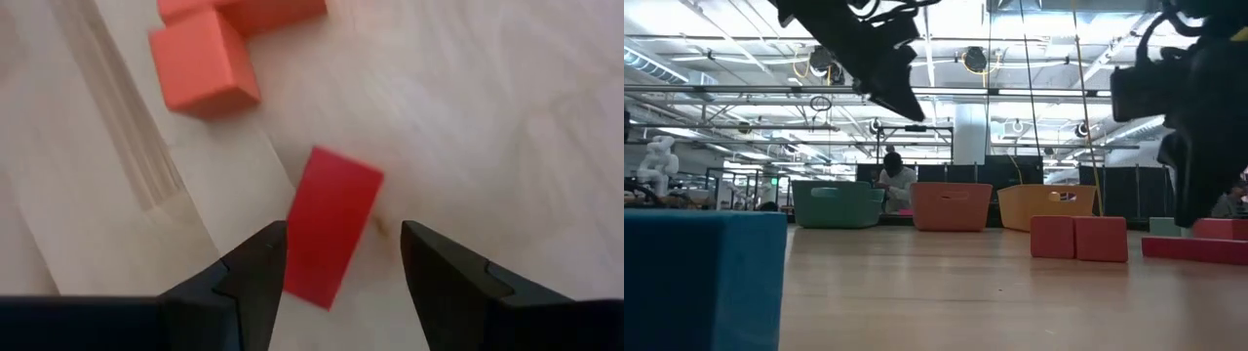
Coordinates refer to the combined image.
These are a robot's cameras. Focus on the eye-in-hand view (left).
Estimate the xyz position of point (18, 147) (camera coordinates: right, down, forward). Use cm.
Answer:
(-15.7, -1.6, 16.7)

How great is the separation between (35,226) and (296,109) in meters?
0.155

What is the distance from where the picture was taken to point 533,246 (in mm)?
122

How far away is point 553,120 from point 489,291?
93 millimetres

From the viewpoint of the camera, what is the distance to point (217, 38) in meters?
0.113

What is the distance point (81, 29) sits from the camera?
15.7 cm

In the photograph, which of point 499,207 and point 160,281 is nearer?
point 499,207

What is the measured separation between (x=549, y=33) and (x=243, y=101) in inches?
4.76

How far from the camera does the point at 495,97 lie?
123 millimetres

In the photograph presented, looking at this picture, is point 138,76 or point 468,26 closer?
point 468,26

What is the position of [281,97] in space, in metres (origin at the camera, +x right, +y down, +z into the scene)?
(-0.014, -0.035, 0.139)

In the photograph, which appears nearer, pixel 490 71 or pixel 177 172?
pixel 490 71

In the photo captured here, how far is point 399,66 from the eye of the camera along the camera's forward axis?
12.9cm

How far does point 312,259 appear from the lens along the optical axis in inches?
4.91

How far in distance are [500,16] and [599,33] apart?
3.4 centimetres

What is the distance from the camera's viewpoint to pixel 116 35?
0.153m

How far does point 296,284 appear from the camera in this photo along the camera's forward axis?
126mm
